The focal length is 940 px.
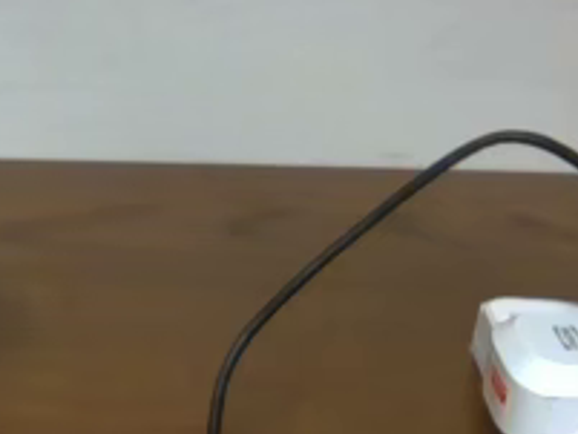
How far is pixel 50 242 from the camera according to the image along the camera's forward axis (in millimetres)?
518

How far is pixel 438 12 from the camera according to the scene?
0.596 meters

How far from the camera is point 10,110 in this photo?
0.606 metres

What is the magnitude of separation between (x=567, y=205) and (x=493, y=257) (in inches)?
3.78

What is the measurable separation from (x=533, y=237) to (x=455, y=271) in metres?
0.071

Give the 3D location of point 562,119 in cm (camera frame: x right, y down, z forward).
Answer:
(17.3, -6.1, 63.1)

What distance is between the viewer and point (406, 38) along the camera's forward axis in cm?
60.2

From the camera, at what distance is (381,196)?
59.7 centimetres

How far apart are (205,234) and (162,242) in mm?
26

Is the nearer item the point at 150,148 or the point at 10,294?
the point at 10,294

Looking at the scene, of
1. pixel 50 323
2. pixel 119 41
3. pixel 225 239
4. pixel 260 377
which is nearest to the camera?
pixel 260 377

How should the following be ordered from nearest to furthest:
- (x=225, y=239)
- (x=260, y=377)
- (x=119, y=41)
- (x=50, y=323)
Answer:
(x=260, y=377) < (x=50, y=323) < (x=225, y=239) < (x=119, y=41)

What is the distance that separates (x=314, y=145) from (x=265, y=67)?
0.203ft

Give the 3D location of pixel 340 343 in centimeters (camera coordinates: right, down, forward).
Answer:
(2.4, 6.1, 44.7)

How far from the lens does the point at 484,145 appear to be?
0.617 meters

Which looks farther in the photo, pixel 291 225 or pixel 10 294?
pixel 291 225

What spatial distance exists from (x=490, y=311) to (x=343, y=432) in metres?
0.077

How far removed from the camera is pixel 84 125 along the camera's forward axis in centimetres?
61.3

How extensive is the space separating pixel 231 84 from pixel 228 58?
1.7 centimetres

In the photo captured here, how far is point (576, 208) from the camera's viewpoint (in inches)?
23.65

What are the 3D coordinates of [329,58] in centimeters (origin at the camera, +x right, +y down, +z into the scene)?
(2.3, -9.8, 60.4)

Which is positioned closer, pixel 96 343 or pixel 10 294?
pixel 96 343

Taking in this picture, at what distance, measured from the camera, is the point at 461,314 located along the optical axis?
0.477 meters
